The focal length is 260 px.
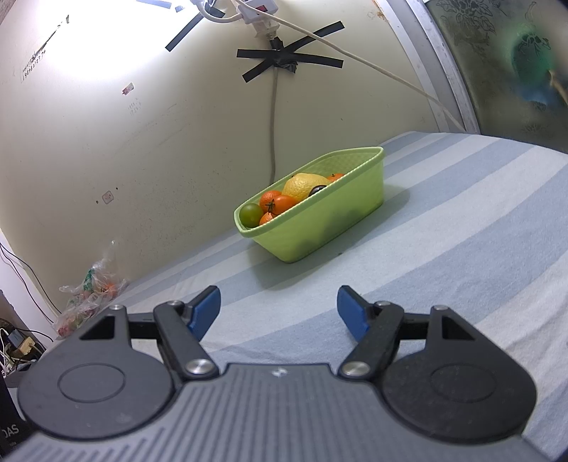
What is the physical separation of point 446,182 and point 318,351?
7.92 inches

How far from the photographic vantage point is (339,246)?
9.45 inches

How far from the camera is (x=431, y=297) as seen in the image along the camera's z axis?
132 mm

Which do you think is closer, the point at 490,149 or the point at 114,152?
the point at 490,149

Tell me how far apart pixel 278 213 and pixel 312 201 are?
0.063m

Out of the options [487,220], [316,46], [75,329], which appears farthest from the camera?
[75,329]

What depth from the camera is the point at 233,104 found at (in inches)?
18.47

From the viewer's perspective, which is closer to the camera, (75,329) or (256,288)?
(256,288)

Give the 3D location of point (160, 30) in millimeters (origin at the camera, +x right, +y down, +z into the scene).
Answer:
(-250, -420, 398)

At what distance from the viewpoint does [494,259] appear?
0.120 m

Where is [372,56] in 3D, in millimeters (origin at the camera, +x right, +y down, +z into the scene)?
(188, -348, 426)

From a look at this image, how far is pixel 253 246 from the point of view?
365 mm

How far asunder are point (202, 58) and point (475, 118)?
1.824 ft

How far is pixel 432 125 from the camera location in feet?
1.555

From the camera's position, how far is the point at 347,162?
33.9 cm

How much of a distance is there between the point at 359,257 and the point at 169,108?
18.60 inches

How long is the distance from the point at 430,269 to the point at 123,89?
621mm

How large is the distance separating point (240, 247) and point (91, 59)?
0.578m

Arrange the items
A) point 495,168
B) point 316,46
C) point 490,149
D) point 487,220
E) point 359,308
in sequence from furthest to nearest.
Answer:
1. point 316,46
2. point 490,149
3. point 495,168
4. point 487,220
5. point 359,308

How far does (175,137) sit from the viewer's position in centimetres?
49.1

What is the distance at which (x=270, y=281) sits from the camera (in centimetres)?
25.2

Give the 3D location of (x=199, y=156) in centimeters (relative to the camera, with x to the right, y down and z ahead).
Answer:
(-16.1, -14.9, 50.7)

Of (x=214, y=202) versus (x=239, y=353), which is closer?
(x=239, y=353)
